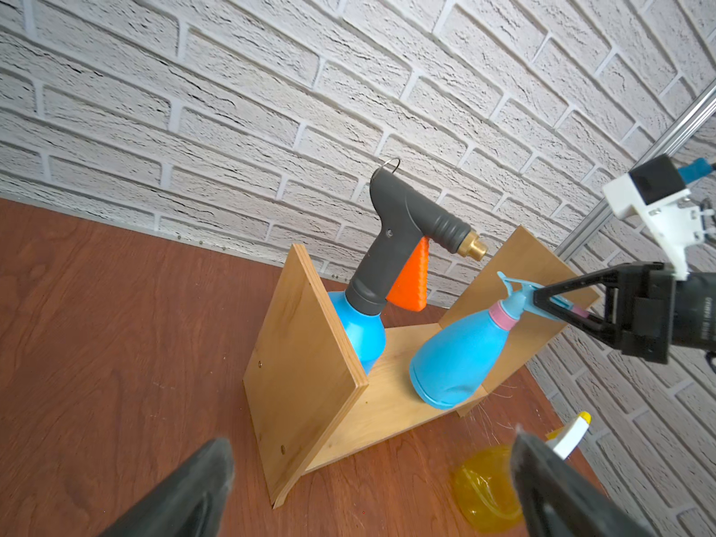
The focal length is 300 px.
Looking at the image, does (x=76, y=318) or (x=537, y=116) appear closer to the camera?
(x=76, y=318)

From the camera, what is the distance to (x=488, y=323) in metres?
0.34

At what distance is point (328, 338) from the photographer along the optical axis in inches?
9.34

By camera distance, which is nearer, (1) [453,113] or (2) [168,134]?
(2) [168,134]

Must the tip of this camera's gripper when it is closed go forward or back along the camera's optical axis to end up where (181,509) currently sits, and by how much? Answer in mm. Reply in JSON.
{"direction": "back", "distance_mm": 20}

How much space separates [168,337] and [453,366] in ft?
1.21

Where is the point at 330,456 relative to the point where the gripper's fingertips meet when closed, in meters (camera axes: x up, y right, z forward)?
(-0.128, -0.033, 0.214)

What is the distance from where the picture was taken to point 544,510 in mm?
78

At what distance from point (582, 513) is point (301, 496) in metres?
0.35

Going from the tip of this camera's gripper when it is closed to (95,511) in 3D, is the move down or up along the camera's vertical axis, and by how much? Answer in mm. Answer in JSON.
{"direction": "down", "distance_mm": 145}

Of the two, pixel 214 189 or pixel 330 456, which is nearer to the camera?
pixel 330 456

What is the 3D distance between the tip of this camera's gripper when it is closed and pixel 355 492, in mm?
342

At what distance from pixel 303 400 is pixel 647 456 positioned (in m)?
0.74

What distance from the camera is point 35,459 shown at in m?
0.28

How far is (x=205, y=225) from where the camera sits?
56.2 centimetres

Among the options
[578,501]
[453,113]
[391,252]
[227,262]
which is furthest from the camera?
[227,262]

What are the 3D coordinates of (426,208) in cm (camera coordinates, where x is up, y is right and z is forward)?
(4.4, 5.5, 24.0)

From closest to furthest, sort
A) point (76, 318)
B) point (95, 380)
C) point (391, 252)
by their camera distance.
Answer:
1. point (391, 252)
2. point (95, 380)
3. point (76, 318)

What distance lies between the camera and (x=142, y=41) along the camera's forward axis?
39.6cm

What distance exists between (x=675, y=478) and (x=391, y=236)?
74.9 centimetres

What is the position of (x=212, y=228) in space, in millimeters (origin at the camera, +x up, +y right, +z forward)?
(67, -263, 568)

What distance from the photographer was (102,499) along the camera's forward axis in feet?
0.91

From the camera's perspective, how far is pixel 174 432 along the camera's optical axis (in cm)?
33.4

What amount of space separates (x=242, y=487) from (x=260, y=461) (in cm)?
3.0

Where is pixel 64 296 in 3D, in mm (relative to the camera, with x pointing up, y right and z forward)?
(-33, -359, 390)

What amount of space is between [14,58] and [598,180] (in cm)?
99.1

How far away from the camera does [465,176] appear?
59.4 cm
